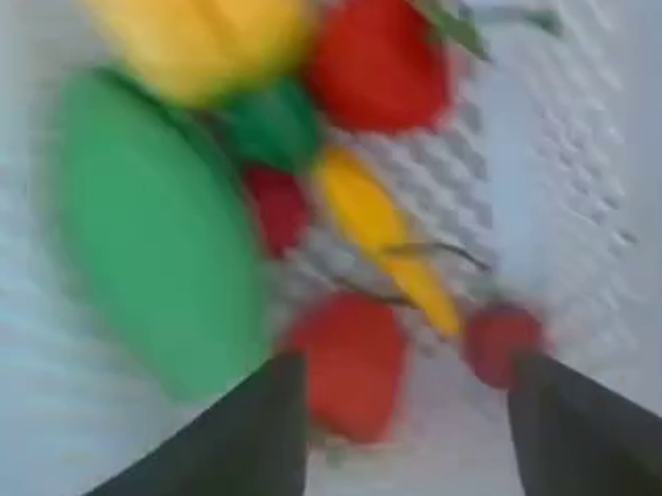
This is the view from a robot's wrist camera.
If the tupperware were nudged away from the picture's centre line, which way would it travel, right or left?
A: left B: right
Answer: B
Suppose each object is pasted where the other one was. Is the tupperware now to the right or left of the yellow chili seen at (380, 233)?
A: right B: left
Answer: B
